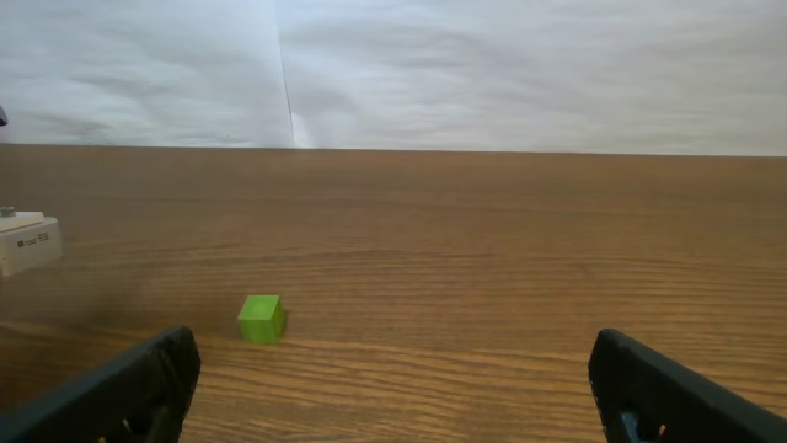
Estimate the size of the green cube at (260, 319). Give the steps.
Actual size ≈ 3.5 cm
Edge pixels: (260, 295), (260, 341)
Size in pixels = 341 − 295 = 46 px
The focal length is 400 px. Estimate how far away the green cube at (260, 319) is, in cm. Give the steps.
Depth = focal length × actual size / size in pixels = 400 × 3.5 / 46 = 30.4 cm
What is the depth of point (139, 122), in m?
0.669
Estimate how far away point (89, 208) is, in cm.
51.1
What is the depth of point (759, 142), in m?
0.570
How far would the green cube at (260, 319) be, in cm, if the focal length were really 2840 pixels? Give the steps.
Depth = focal length × actual size / size in pixels = 2840 × 3.5 / 46 = 216.1 cm
